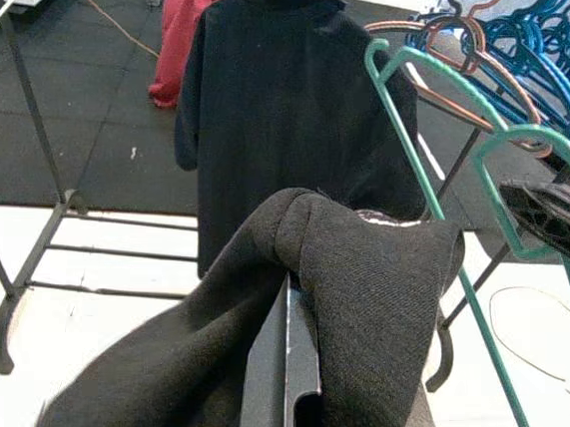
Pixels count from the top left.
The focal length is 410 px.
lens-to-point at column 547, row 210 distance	0.188m
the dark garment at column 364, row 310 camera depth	0.069m
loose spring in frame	N
